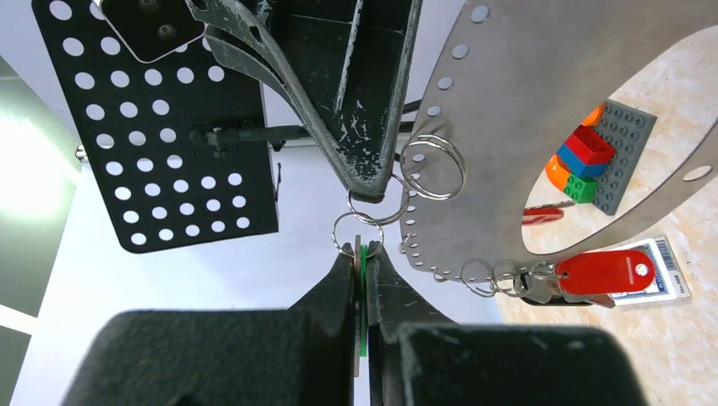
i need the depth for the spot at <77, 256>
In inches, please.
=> 31.3
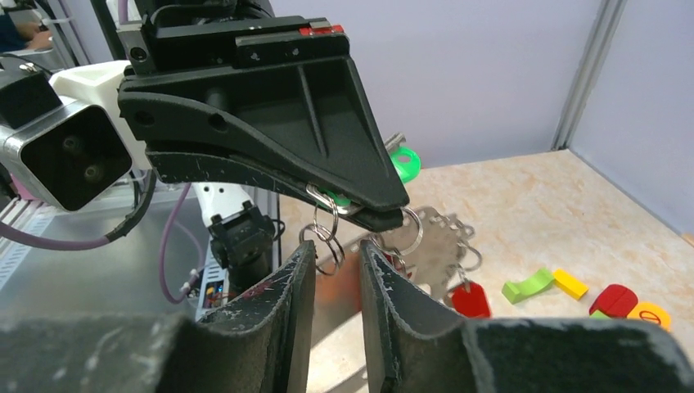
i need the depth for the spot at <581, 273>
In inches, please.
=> 22.5
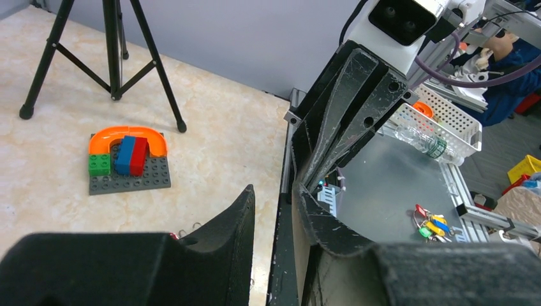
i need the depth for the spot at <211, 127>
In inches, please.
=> 25.2
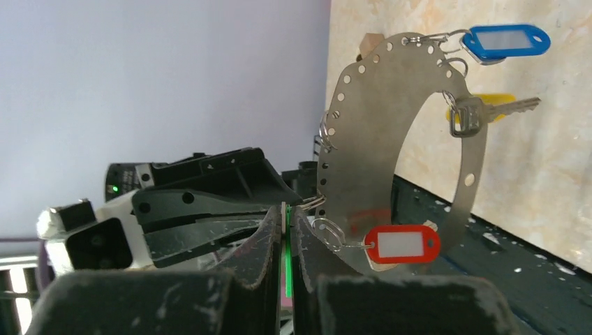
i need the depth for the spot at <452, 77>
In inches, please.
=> 6.9
